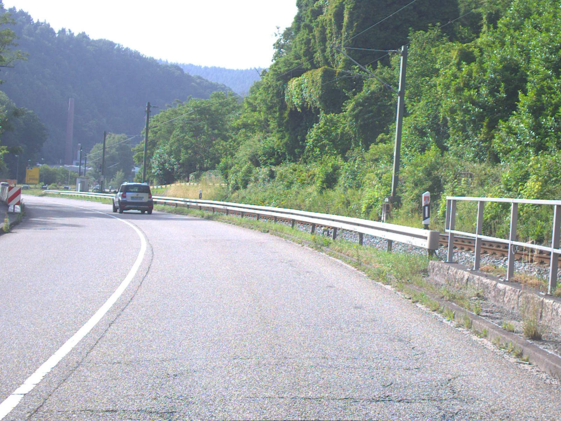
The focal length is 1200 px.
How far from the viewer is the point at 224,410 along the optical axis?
330 inches

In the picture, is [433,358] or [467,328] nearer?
[433,358]

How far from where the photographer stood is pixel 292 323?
45.3 feet

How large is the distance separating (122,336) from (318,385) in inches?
141

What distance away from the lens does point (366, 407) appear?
8.53 m

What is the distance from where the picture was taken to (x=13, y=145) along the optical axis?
55810mm

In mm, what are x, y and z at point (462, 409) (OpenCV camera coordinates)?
(1300, 1415, 8582)

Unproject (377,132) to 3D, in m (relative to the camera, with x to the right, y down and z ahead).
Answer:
(5.41, -4.35, 67.10)

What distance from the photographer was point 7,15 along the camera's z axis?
7828cm

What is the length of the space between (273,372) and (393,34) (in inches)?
2650

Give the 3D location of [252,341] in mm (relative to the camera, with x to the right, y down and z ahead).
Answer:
(-282, 1318, 12206)

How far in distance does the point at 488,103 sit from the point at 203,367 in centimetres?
3944

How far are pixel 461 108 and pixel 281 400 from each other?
41931mm

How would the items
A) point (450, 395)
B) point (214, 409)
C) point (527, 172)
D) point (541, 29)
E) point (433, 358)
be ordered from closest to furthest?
point (214, 409) → point (450, 395) → point (433, 358) → point (527, 172) → point (541, 29)

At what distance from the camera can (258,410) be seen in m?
8.33

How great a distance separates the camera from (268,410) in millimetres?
8406

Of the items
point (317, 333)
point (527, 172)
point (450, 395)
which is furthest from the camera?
point (527, 172)

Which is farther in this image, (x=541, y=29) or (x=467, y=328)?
(x=541, y=29)

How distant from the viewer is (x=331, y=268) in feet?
77.1

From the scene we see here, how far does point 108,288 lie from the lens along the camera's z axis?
18228mm

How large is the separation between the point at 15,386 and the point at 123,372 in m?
1.01

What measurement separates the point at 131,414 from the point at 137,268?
14726mm

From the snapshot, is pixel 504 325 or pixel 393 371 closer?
pixel 393 371
